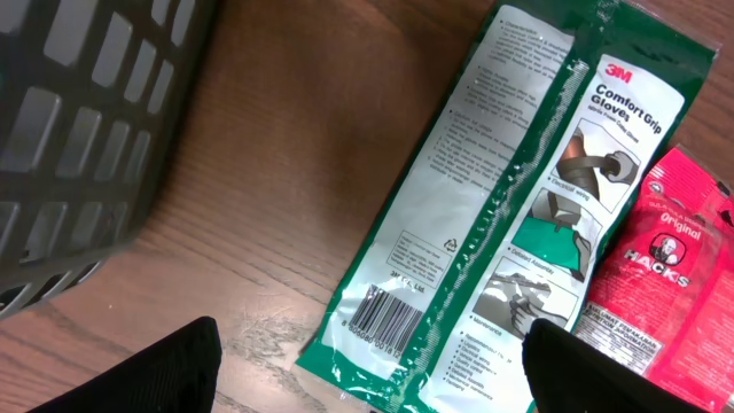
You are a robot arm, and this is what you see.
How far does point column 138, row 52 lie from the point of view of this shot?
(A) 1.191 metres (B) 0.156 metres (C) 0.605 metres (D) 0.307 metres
(B)
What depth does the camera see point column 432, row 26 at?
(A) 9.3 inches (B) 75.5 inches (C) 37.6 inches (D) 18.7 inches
(A)
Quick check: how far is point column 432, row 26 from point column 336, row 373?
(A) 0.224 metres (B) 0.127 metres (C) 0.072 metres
(A)
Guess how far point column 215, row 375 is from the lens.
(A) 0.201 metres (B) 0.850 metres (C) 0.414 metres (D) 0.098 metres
(D)
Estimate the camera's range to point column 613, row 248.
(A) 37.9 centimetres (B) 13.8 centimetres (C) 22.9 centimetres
(C)
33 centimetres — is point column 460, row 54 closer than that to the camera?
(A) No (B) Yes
(B)
